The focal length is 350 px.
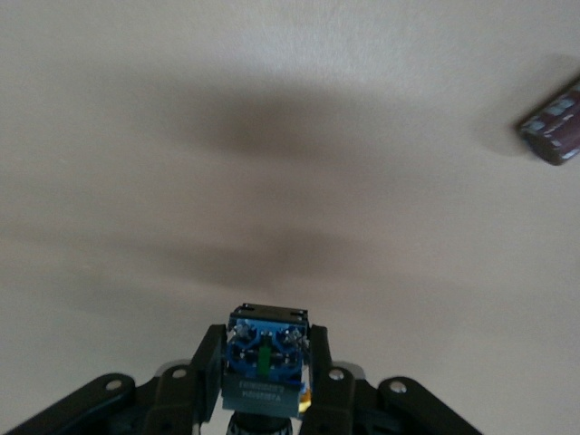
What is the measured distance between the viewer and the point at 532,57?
19.1 centimetres

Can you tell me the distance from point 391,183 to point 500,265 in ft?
0.33

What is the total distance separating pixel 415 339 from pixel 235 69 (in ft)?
0.74

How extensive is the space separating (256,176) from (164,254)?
8.6 cm

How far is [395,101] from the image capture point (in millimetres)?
201

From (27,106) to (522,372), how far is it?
395 millimetres

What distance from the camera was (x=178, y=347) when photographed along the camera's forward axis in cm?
27.2

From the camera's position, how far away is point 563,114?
0.18m

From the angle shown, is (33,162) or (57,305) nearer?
(33,162)

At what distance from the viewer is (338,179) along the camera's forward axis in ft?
0.72

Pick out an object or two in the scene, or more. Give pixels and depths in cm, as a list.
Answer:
- button (266, 363): 14.7 cm

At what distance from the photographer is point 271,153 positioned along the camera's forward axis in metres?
0.21

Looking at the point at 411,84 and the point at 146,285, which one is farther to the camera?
the point at 146,285

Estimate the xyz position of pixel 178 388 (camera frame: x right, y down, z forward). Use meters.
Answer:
(-0.036, 0.053, 0.110)

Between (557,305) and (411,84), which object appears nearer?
(411,84)

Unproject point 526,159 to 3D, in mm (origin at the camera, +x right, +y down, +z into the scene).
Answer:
(143, -36, 212)

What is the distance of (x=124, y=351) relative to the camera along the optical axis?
275 mm

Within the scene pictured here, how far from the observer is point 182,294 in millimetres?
254
